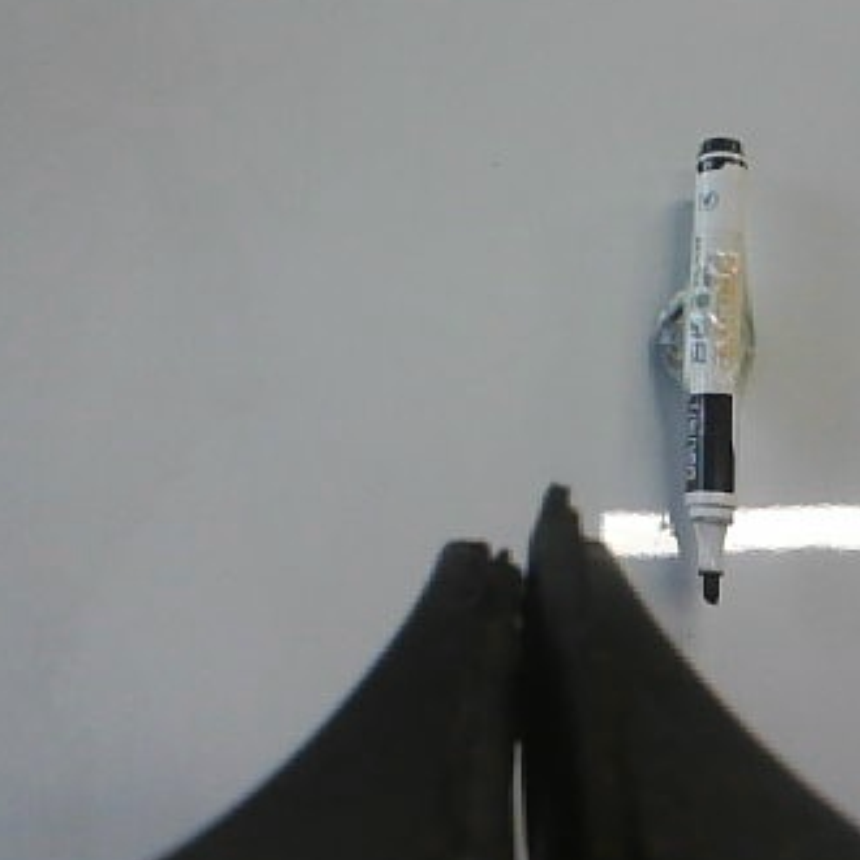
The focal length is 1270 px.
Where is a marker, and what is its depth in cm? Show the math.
Position in the image: (717, 293)
Endpoints: (715, 139), (715, 603)
Apparent size = 603 − 139 = 464 px
Real size ≈ 13.5 cm
Depth = focal length × real size / apparent size = 1270 × 13.5 / 464 = 37.0 cm
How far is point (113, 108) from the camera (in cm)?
40.2
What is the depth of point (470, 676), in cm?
9.6
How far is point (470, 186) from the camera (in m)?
0.399
